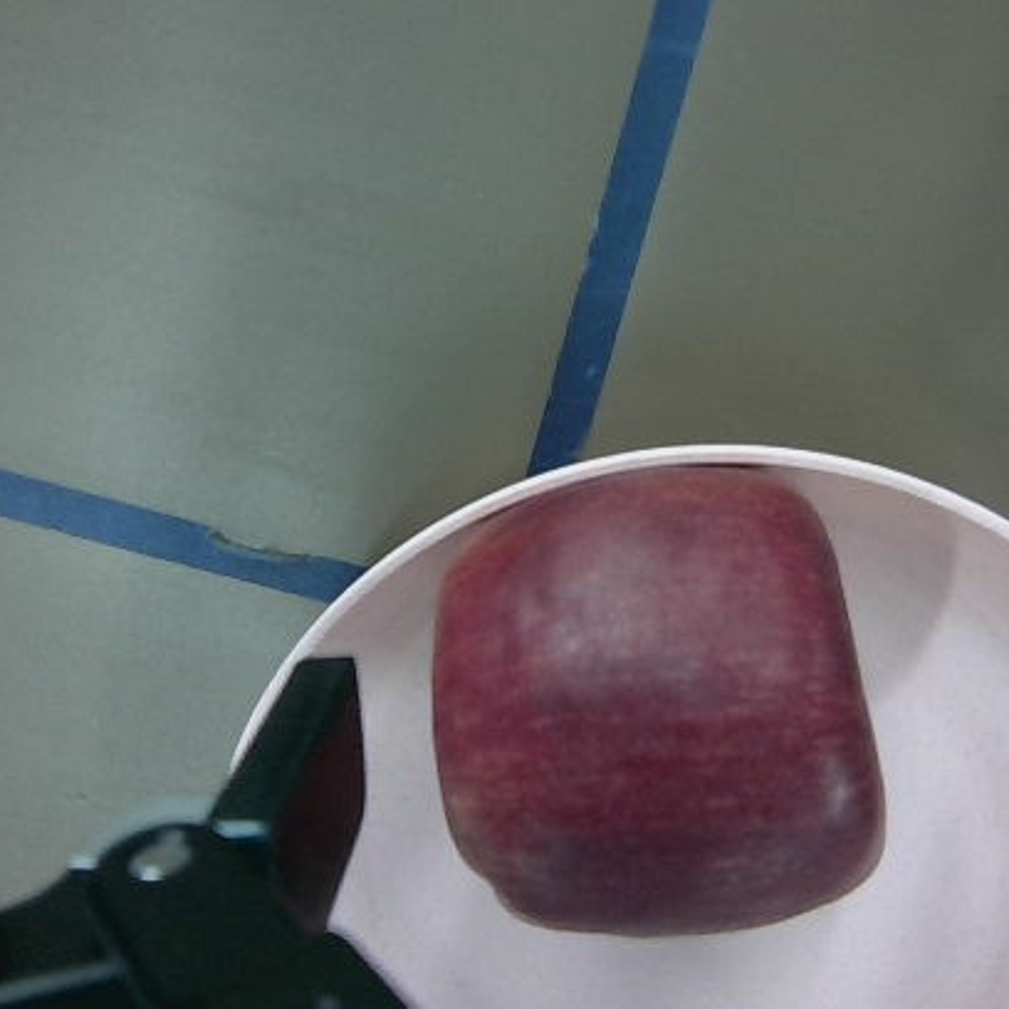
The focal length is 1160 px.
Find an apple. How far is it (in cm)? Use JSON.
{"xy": [659, 767], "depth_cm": 15.8}
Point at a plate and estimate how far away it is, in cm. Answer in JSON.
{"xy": [983, 908], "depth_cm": 24.3}
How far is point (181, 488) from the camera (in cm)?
23.4
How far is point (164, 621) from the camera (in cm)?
24.0
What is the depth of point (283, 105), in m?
0.218
